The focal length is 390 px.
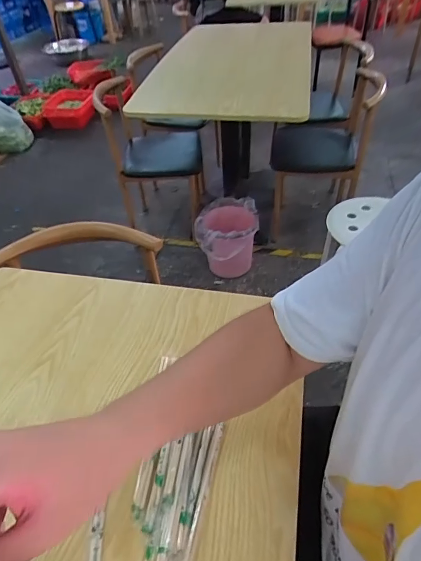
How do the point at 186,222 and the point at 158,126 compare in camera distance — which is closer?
the point at 158,126

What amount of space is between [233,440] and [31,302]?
422mm

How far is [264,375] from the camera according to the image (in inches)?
15.90

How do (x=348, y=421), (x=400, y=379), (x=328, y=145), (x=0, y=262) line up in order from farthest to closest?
1. (x=328, y=145)
2. (x=0, y=262)
3. (x=348, y=421)
4. (x=400, y=379)

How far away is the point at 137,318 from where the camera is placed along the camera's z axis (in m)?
0.63

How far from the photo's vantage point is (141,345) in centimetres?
58.9

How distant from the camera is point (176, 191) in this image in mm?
2120

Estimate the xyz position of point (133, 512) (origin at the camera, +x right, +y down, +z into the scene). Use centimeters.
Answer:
(-8.2, 24.9, 41.7)

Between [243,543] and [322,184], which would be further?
[322,184]

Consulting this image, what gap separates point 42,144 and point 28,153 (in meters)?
0.12

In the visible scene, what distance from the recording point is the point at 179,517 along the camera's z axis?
398 millimetres

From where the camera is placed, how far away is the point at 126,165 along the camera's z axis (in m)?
1.56

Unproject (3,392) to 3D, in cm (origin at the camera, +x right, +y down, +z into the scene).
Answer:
(-29.0, 15.7, 54.5)

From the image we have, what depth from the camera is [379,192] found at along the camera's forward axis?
203.4 centimetres

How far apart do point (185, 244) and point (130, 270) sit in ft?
0.97

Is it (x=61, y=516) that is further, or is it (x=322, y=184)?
(x=322, y=184)

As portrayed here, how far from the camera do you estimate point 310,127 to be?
5.610 ft

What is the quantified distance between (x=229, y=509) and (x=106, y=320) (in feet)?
1.10

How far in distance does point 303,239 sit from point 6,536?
1717mm

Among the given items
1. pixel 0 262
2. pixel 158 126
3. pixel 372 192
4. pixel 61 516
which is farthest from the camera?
pixel 372 192

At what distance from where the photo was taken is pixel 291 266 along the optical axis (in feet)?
5.58

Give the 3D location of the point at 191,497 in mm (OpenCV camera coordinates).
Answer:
(-21, 233, 415)

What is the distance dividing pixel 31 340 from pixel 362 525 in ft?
1.68
